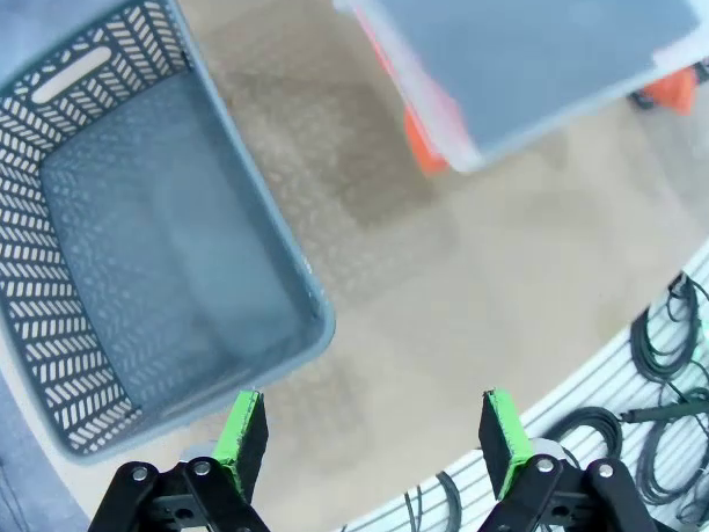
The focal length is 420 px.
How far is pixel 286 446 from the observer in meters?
0.376

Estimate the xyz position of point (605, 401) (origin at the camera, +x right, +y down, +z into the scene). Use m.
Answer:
(0.359, 0.195, 0.506)

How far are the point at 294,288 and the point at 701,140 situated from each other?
2.555ft

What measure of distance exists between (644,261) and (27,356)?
0.714 m

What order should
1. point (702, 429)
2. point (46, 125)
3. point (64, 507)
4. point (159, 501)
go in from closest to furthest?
point (159, 501), point (46, 125), point (702, 429), point (64, 507)

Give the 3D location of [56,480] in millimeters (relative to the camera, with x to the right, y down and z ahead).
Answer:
(-1013, 729, 1031)

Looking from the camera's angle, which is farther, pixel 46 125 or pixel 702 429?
pixel 702 429

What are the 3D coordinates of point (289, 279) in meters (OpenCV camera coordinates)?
(-0.061, 0.013, 0.389)

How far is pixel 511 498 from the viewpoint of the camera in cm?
8.7

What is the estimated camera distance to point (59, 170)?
0.352m

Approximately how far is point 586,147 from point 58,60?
2.006ft

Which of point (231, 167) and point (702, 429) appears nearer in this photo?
point (231, 167)

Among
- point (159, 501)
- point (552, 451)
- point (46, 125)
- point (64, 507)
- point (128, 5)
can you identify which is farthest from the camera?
point (64, 507)

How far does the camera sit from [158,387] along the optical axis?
1.157ft

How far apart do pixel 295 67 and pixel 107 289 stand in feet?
0.989

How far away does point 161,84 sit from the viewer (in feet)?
1.253

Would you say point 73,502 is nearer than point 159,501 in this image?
No

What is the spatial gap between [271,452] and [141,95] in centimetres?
38.6

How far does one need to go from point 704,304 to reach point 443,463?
59.0 cm

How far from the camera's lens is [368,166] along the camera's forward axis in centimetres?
42.4

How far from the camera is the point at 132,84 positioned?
14.01 inches

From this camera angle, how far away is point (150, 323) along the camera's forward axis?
1.177 feet

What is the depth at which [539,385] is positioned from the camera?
437 millimetres
